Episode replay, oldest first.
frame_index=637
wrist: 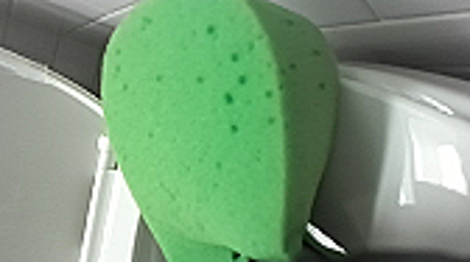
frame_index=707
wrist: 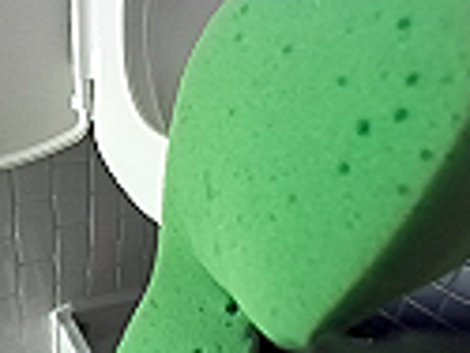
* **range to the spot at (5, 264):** 0.707 m.
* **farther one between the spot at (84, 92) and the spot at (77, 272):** The spot at (77, 272).
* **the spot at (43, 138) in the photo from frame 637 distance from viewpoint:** 0.315 m.
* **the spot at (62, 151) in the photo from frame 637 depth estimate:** 0.320 m.
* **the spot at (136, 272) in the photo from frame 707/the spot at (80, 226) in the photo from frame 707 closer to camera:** The spot at (80, 226) in the photo from frame 707.
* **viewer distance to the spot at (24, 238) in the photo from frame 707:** 0.714 m.
